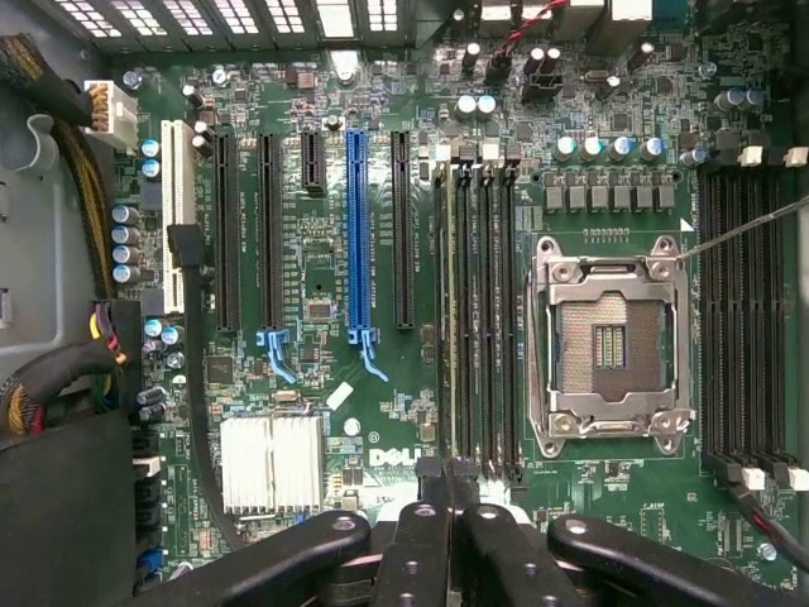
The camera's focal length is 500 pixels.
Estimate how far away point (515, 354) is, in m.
0.23
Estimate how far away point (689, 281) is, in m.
0.23
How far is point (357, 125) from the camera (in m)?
0.23
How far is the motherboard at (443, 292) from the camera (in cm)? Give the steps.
True span ≈ 32.1 cm
Endpoints: (120, 285), (794, 301)
Span in the image = √((794 − 120)² + (301 − 285)²) = 674 px
Distance from the camera = focal length × true span ÷ span in the image = 500 × 32.1 ÷ 674 = 23.8 cm
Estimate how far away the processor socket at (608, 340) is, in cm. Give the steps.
True span ≈ 8.3 cm
Endpoints: (607, 258), (611, 436)
Span in the image = √((611 − 607)² + (436 − 258)²) = 178 px
Distance from the camera = focal length × true span ÷ span in the image = 500 × 8.3 ÷ 178 = 23.3 cm
